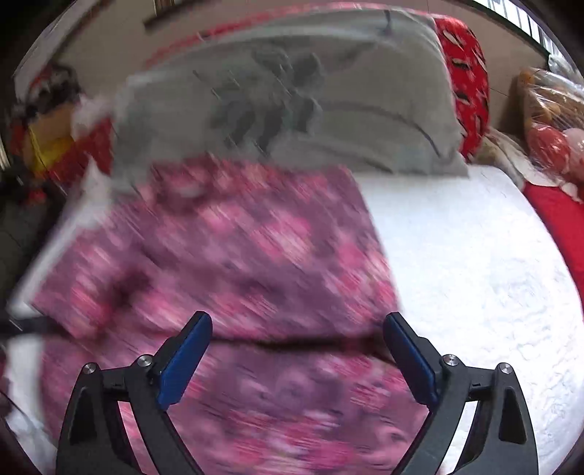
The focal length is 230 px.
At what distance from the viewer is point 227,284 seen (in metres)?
0.17

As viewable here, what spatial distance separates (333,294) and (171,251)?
0.548 ft

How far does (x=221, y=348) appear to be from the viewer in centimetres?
14.3

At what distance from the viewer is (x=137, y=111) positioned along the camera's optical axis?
0.27 m

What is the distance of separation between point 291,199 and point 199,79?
9.62 inches

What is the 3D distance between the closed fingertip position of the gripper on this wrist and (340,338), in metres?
0.04

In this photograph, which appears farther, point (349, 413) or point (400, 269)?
point (400, 269)

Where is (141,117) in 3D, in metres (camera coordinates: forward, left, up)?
(0.267, 0.265, 0.227)

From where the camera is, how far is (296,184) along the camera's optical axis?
255 millimetres

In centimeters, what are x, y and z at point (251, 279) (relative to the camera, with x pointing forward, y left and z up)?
(17.6, 3.6, -2.4)

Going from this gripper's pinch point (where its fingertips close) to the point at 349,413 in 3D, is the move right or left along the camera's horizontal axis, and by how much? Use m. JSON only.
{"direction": "right", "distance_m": 0.032}

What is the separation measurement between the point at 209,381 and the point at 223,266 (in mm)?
98

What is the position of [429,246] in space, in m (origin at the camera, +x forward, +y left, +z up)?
(0.191, -0.129, 0.003)

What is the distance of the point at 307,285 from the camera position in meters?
0.17

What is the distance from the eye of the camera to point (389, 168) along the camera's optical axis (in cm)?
27.7

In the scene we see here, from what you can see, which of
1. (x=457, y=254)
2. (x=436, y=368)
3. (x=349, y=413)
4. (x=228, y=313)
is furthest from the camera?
(x=457, y=254)

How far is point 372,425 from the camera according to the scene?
0.10 metres

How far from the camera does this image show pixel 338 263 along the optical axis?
0.18 m

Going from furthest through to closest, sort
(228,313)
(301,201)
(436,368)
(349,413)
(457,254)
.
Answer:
(301,201) → (457,254) → (228,313) → (349,413) → (436,368)

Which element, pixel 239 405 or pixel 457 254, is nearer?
pixel 239 405

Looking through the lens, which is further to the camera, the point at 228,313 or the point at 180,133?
the point at 180,133

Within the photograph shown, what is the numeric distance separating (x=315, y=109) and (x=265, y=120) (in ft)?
0.22

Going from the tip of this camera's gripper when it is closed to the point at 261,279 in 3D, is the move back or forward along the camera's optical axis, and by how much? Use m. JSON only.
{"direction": "forward", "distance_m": 0.045}

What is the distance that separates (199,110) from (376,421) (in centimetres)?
39.3

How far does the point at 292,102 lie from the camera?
24.4 cm

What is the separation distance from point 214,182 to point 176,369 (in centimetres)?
24.1

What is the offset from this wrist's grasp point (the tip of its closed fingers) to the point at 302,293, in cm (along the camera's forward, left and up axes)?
(3.1, -0.4, 0.5)
